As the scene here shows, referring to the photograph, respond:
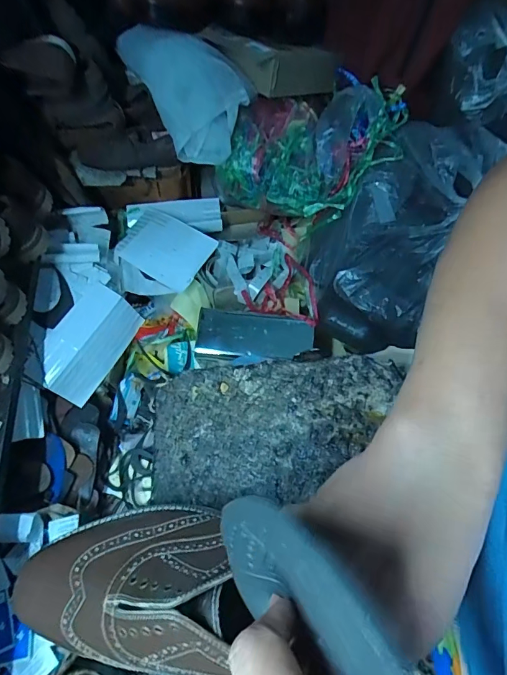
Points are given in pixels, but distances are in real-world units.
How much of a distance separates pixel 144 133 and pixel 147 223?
178mm

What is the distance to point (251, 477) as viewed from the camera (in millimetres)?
374

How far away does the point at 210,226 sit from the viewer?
3.027 feet

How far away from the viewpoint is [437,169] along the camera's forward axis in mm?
677

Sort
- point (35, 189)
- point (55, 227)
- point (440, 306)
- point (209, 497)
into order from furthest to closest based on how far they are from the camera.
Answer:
point (55, 227), point (35, 189), point (209, 497), point (440, 306)

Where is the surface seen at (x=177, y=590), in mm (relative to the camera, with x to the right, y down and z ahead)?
(-45, 151, 245)

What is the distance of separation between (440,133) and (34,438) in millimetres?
896

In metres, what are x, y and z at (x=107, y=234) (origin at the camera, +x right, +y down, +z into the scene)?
(-0.300, -0.212, 0.841)

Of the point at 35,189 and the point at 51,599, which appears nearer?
the point at 51,599

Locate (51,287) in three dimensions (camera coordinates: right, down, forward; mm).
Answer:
(-384, -95, 780)

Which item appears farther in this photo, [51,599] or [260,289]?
[260,289]

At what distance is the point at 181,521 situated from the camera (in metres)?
0.317

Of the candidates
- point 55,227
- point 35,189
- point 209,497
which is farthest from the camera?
point 55,227

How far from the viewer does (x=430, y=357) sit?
219mm

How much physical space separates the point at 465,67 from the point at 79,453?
39.93 inches

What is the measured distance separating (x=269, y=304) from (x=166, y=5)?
0.555 m

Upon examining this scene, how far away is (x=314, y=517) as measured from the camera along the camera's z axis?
8.87 inches

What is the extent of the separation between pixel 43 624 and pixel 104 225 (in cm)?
71.2

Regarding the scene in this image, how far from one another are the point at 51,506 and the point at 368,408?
1.959 ft

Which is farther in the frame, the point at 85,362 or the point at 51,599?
the point at 85,362

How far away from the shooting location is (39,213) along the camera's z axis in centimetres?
73.8

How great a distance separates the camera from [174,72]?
69.9cm

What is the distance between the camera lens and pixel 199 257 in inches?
34.26
